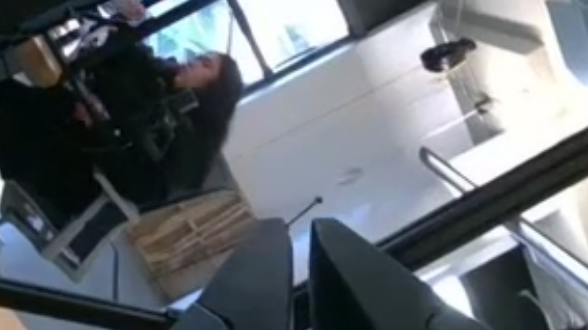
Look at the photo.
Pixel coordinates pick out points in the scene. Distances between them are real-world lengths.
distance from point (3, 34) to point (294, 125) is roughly 4.6 metres
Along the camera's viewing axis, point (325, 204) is 5.2 metres out.
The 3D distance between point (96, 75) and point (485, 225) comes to 1.4 metres.
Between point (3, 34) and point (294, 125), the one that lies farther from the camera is point (294, 125).
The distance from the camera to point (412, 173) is 5.3 metres.
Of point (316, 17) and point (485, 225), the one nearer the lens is point (485, 225).
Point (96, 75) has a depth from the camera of 1.9 metres.
